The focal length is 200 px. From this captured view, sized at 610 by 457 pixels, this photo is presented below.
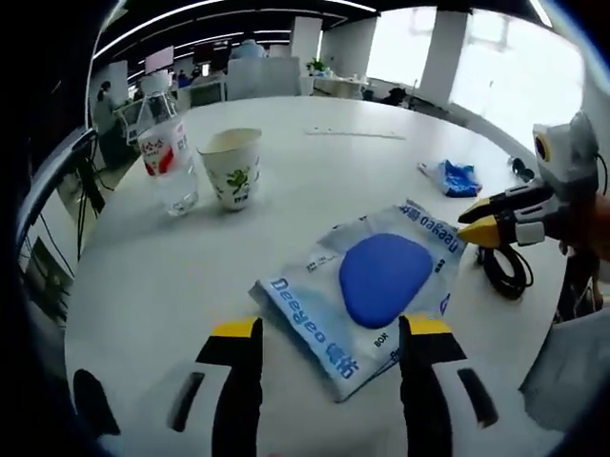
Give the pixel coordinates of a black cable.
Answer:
(505, 266)

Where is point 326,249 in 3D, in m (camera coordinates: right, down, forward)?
(0.002, 0.014, 0.188)

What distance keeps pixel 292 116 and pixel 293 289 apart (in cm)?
54.2

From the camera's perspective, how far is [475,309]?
0.533ft

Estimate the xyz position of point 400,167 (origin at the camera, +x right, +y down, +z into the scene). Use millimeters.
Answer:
(147, -130, 355)

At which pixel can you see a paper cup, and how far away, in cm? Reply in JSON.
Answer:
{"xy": [231, 167], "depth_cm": 17.6}

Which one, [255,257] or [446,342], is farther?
[255,257]

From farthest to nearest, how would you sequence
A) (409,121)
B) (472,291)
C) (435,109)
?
(435,109), (409,121), (472,291)

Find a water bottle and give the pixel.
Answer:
(166, 157)

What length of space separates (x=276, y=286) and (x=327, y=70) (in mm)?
3647

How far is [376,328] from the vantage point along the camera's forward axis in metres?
0.144

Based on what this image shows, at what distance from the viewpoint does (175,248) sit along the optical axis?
0.573 feet

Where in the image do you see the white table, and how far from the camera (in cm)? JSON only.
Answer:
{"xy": [314, 163], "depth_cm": 31.9}

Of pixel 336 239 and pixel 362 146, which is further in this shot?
pixel 362 146

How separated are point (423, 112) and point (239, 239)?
2853mm

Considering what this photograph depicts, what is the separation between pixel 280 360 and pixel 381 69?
4.473m

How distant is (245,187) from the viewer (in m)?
0.205

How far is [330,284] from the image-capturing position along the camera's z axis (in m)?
0.165

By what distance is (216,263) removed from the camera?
17.1cm

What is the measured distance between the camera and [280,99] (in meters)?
0.730

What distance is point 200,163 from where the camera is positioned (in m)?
0.298

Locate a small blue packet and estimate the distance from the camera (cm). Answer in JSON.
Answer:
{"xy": [456, 177], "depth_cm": 34.2}
